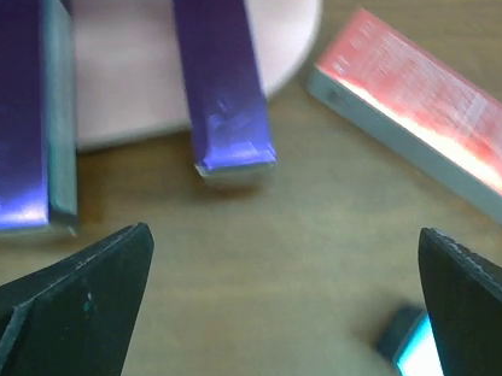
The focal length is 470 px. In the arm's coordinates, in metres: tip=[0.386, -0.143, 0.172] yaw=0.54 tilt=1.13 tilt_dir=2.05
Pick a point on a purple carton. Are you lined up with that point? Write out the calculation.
Purple carton: pixel (16, 111)
Spot straight below the gripper: (257, 267)
Offset right in the image: about -0.121 m
Offset up in the image: about 0.066 m
Image right, in the arm's axes = (cos(yaw), sin(yaw)) = (cos(0.54), sin(0.54)) = (0.858, 0.514)
Image up, in the arm's axes = (-sin(yaw), cos(yaw)) = (-0.514, 0.858)
Move = offset right * image right + offset up * image up = -0.121 * (0.858, 0.514) + 0.066 * (-0.514, 0.858) = (-0.138, -0.006) m
Target = tip + move = (0.386, -0.143) + (-0.138, -0.006) = (0.248, -0.149) m
Distance to move = sqrt((-0.138)^2 + (-0.006)^2) = 0.138 m
Lined up (within 0.02 m)? 0.138 >= 0.02, so no
